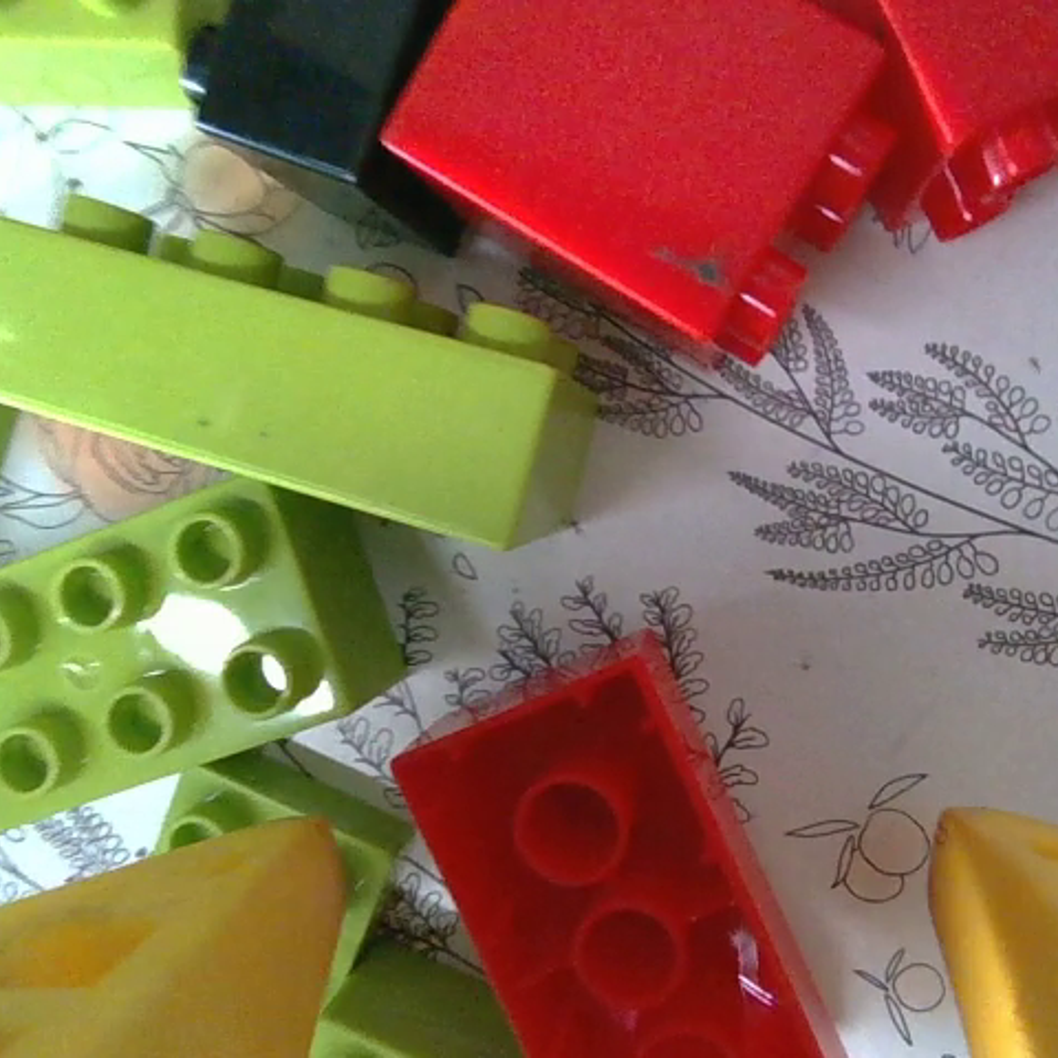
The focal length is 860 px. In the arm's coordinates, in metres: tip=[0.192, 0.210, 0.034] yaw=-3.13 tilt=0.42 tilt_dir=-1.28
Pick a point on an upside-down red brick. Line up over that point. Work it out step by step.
Upside-down red brick: pixel (598, 884)
Spot straight below the gripper: (642, 835)
Offset right in the picture ≈ -0.005 m
Offset up in the picture ≈ -0.006 m
Picture right, in the arm's axes = (cos(yaw), sin(yaw)) = (cos(-3.13), sin(-3.13)) = (-1.000, -0.012)
Picture up, in the arm's axes = (-sin(yaw), cos(yaw)) = (0.012, -1.000)
Move = offset right × picture right + offset up × picture up = -0.005 × (-1.000, -0.012) + (-0.006) × (0.012, -1.000) = (0.005, 0.006) m
Goal = tip + move = (0.192, 0.210) + (0.005, 0.006) = (0.197, 0.216) m
Length of the move = √(0.005² + 0.006²) = 0.008 m
Lined up before the move (within 0.02 m)? 0.008 < 0.02, so yes
